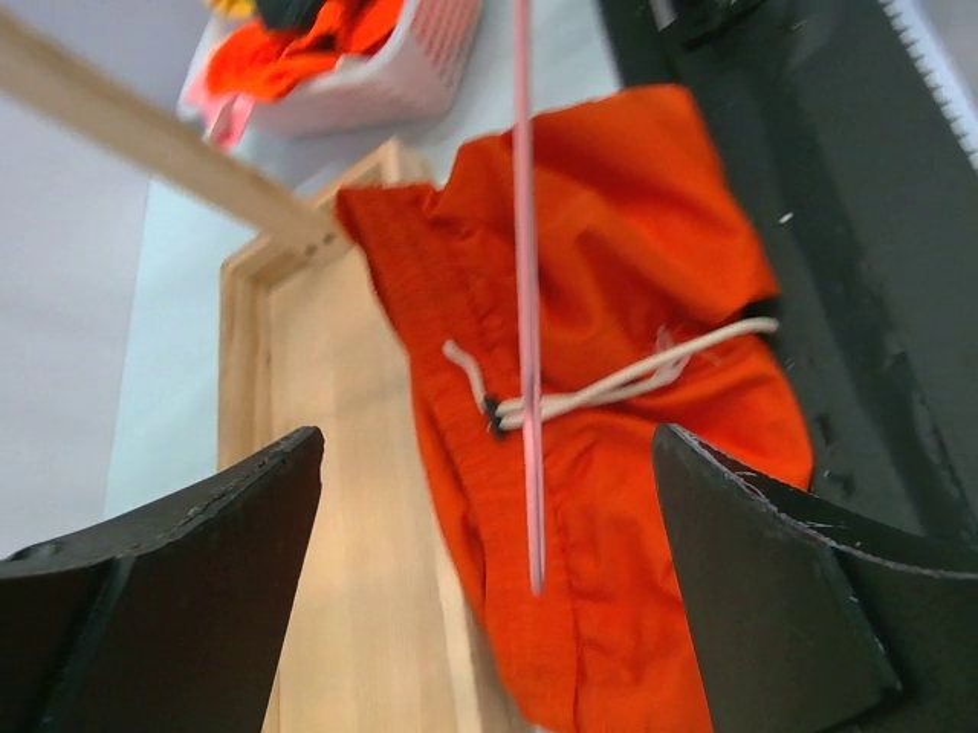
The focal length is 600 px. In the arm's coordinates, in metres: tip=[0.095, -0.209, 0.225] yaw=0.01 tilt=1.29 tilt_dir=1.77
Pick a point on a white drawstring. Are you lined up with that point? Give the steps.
White drawstring: at (667, 365)
Where the gripper would land, going straight down: (714, 518)
Error right in the picture ≈ -0.002 m
Error up in the picture ≈ 0.073 m
Picture right, in the arm's axes = (cos(yaw), sin(yaw)) = (cos(0.01), sin(0.01)) = (1.000, 0.010)
Picture up, in the arm's axes = (-sin(yaw), cos(yaw)) = (-0.010, 1.000)
Move = error right × picture right + error up × picture up = -0.002 × (1.000, 0.010) + 0.073 × (-0.010, 1.000) = (-0.003, 0.073) m
Target = tip + move = (0.095, -0.209) + (-0.003, 0.073) = (0.092, -0.136) m
Distance to move = √((-0.003)² + 0.073²) = 0.073 m
Lined up (within 0.02 m)? 0.073 ≥ 0.02, so no
